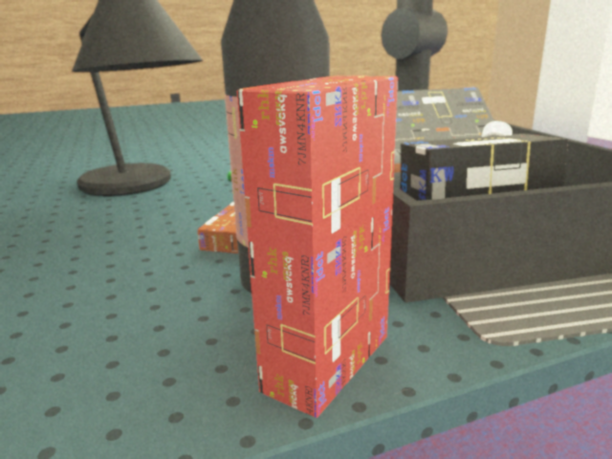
Comparing the spot at <456, 231> with the spot at <294, 164>, the nearer to the camera is the spot at <294, 164>.
Between the spot at <592, 223> and the box at pixel <317, 229>, the distance is 10.3 inches.
The z-distance from the camera to the box at pixel <317, 229> is 8.5 inches.
